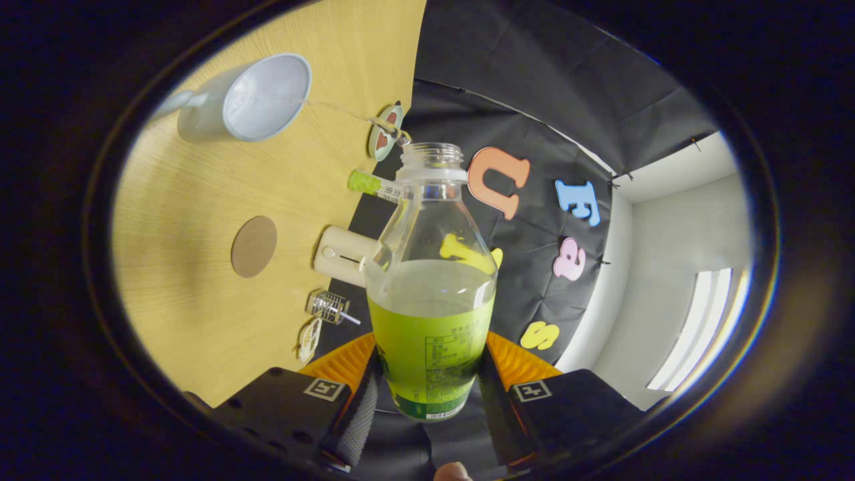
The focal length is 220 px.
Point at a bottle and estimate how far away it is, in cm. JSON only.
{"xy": [431, 268], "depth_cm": 8.7}
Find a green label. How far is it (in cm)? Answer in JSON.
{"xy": [429, 346], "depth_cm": 8.7}
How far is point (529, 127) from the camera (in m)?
0.841
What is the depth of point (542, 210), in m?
0.904
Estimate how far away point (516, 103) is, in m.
0.760
